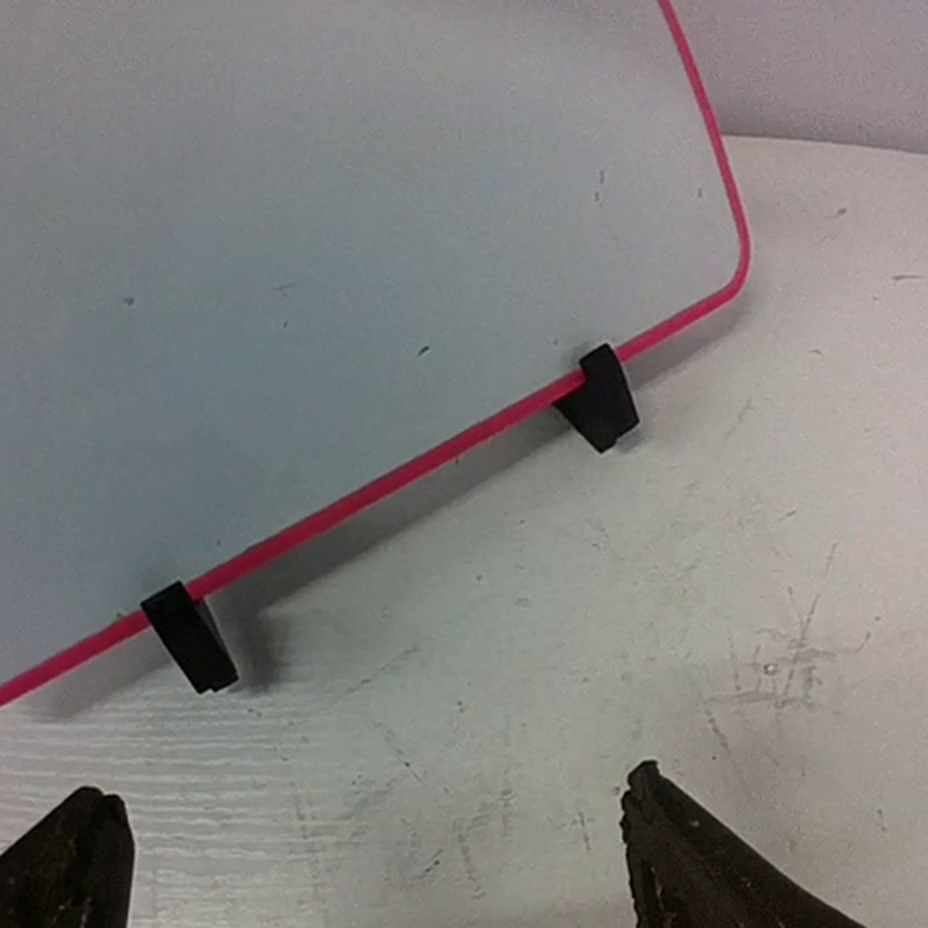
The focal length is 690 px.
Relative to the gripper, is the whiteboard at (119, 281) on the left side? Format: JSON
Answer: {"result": true}
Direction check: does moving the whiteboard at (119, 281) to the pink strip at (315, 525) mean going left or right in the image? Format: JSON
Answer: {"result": "right"}
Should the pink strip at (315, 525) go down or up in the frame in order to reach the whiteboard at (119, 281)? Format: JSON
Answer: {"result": "up"}
